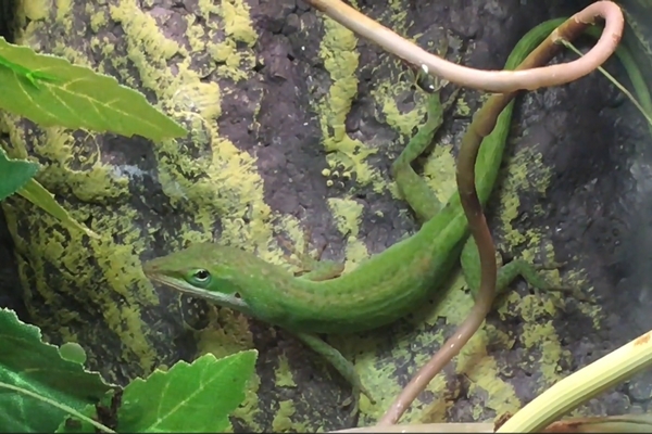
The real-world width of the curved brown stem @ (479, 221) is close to 0.2 inches.
